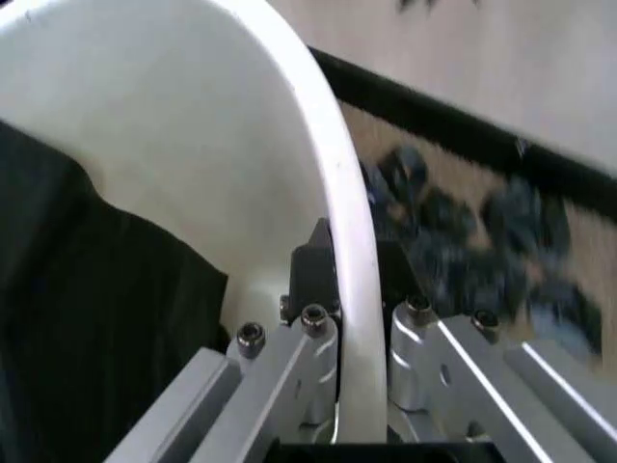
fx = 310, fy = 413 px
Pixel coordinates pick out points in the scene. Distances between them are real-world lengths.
Query: Distance between the spot at (135, 33) and the spot at (386, 122) please
Tell me briefly.
Result: 13.2 inches or so.
Query: The spot at (135, 33) vs the spot at (128, 140), which is nearer the lens? Tell me briefly.
Result: I'd say the spot at (135, 33).
Query: What distance is there between the spot at (543, 127) and the spot at (279, 45)? Tell me briefly.
Result: roughly 12.9 inches
Query: Pick the farther one: the spot at (543, 127) or the spot at (279, 45). Tell me briefly.
Result: The spot at (543, 127) is farther.
Query: I'm trying to figure out if the spot at (386, 122) or the spot at (483, 258) is closer to the camera. Which? Tell me briefly.
Result: The spot at (483, 258) is closer.
